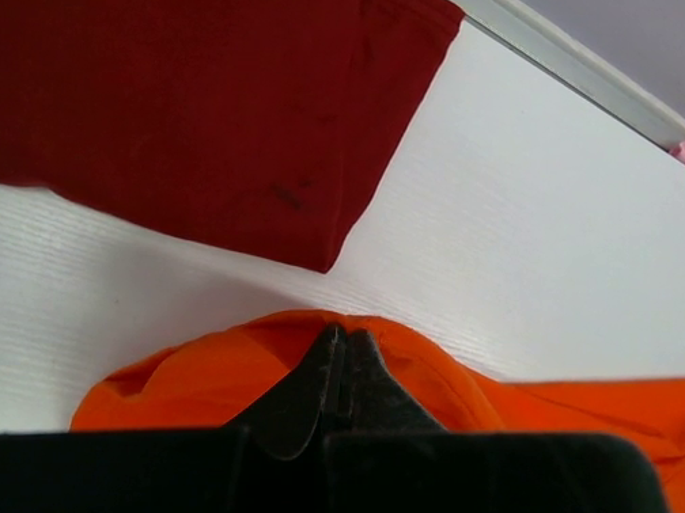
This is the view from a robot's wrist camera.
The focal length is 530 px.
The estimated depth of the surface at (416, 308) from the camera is thirty-four centimetres.
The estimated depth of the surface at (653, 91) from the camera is forty-two centimetres.
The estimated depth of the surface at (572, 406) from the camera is thirty-eight centimetres.
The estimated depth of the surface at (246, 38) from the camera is twenty-seven centimetres.
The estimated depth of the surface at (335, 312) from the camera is thirty centimetres.
